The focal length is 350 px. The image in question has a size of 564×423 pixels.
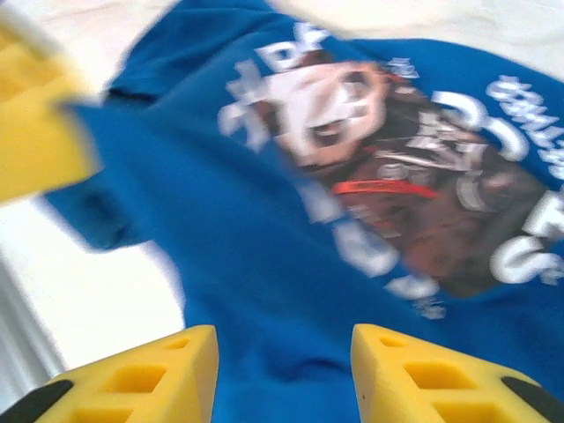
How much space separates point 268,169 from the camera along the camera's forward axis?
0.204 m

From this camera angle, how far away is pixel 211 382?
87 mm

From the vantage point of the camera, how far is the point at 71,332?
0.978 feet

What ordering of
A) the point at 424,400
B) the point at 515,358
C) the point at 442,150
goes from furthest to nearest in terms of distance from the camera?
the point at 442,150 → the point at 515,358 → the point at 424,400

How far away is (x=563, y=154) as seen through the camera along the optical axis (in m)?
0.188

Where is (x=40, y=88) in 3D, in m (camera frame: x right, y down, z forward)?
(-0.070, -0.037, 0.101)

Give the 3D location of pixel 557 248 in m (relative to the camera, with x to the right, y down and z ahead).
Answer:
(0.141, 0.018, 0.173)

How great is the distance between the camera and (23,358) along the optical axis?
0.306 m

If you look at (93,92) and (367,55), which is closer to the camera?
(367,55)

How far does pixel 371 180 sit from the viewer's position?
19.8cm

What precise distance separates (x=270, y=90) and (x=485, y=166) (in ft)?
0.452

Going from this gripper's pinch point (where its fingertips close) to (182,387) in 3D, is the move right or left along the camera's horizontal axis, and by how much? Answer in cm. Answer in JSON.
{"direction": "left", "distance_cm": 2.0}

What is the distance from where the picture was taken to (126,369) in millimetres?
70

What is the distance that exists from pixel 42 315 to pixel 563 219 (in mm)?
395

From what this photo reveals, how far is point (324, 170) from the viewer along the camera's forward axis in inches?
8.09

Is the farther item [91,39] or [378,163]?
[91,39]

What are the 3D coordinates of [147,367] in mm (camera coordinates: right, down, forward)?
(-27, 32, 71)

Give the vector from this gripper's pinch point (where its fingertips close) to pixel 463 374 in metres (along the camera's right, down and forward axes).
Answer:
(0.034, -0.004, -0.028)

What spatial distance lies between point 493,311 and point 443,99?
0.126 metres

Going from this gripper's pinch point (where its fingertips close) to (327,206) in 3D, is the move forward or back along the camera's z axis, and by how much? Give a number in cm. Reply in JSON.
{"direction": "forward", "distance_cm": 10.5}

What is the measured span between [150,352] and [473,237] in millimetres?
168

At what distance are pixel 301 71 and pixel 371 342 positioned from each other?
0.200 metres

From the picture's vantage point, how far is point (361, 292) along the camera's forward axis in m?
0.178

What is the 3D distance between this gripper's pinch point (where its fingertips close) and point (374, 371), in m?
0.028

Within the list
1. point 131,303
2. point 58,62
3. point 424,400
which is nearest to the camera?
point 424,400

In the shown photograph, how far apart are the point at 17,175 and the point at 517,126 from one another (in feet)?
0.782

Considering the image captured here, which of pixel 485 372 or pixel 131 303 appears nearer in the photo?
pixel 485 372
